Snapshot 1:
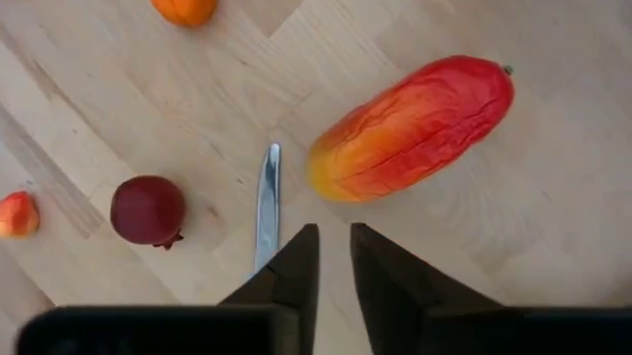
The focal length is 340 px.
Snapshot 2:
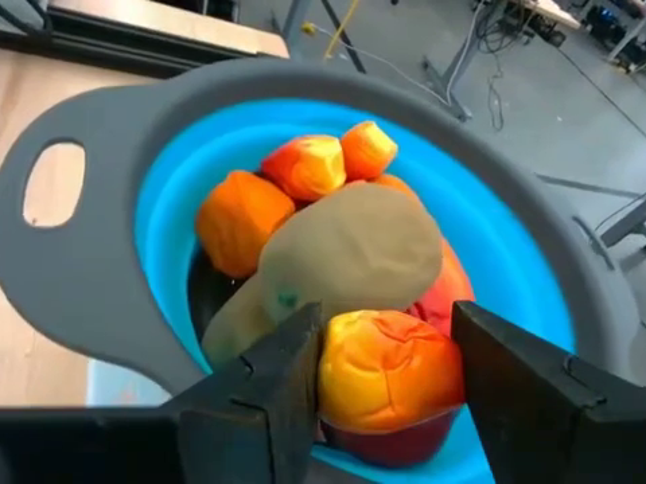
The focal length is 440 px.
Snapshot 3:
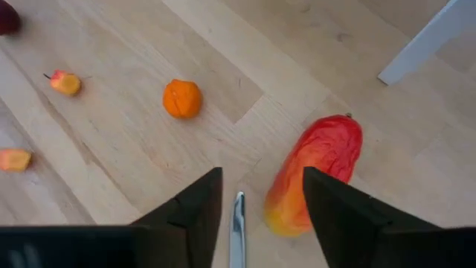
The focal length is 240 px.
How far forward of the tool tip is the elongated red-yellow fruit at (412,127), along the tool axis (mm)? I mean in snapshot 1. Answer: 68
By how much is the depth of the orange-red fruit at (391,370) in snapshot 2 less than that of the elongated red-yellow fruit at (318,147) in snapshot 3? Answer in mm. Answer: 101
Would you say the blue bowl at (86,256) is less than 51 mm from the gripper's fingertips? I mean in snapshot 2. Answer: No.
